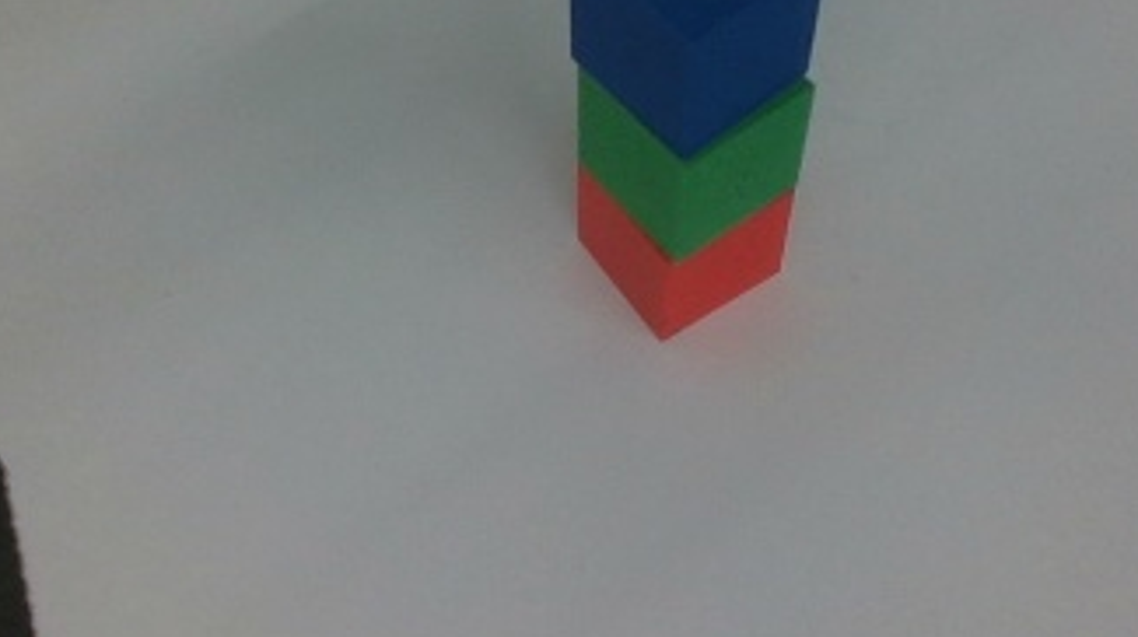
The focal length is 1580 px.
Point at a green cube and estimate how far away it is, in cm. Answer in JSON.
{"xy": [684, 194], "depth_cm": 45.2}
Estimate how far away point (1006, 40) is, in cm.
58.1
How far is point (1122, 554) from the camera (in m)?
0.47
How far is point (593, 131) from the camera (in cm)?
47.3
